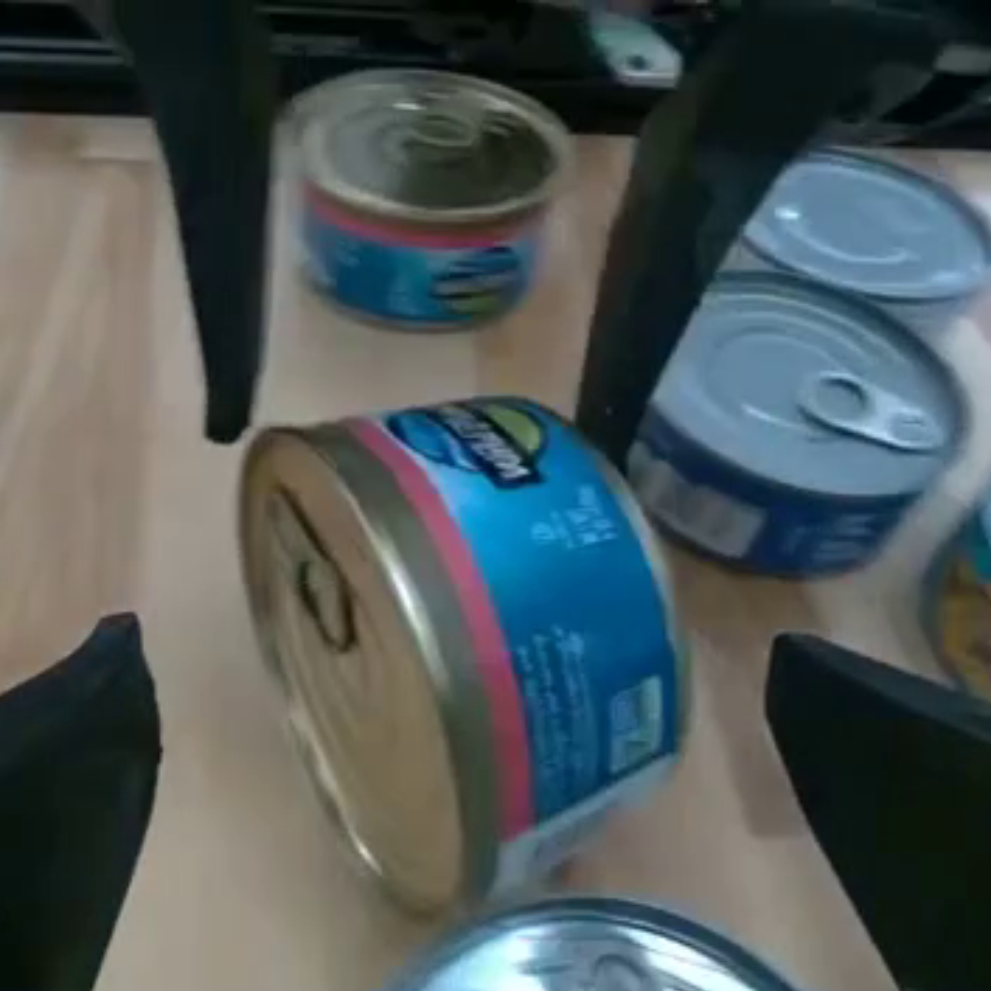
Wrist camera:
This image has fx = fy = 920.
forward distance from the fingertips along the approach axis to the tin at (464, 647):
1.3cm
